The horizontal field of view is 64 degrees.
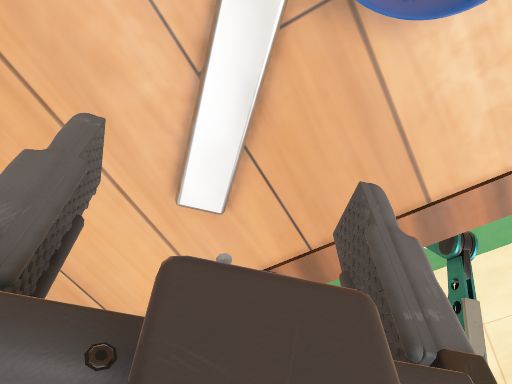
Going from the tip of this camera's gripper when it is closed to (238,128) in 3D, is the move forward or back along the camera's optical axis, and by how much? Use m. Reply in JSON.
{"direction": "forward", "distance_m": 0.192}

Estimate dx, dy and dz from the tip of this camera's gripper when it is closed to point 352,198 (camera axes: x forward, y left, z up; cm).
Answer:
(0.2, -4.7, -0.7)

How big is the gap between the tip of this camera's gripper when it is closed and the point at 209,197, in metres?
0.235

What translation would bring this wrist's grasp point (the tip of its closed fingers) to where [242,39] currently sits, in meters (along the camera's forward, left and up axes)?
(0.151, 0.000, 0.110)

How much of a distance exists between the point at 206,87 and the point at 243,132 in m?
0.049

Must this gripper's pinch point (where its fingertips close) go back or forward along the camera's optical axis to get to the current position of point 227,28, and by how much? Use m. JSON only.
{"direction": "forward", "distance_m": 0.147}

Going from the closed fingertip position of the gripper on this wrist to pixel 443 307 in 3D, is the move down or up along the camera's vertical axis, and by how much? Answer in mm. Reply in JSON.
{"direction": "down", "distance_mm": 35}

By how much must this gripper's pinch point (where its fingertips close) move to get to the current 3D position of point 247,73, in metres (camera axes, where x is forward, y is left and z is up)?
(0.166, -0.003, 0.089)

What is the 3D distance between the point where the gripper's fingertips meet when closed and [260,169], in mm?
234

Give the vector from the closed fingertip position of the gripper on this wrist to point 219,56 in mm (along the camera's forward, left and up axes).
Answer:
(158, 18, 100)

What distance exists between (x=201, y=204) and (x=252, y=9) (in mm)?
181

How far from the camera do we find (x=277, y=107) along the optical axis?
0.356 m

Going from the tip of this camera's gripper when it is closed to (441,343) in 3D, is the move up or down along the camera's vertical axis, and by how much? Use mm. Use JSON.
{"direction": "down", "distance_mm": 40}

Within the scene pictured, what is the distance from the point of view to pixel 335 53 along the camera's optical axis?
330 mm

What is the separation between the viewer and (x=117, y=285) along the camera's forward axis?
479 millimetres

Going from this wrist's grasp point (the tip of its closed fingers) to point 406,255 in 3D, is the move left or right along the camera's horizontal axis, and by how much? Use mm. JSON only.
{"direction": "right", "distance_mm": 55}

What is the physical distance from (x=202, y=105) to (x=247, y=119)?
39mm

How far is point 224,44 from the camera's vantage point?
1.021 ft

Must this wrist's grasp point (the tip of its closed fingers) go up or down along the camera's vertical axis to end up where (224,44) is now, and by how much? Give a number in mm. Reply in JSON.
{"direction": "up", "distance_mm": 107}

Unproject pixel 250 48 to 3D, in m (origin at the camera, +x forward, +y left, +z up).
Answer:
(0.313, 0.004, 0.109)
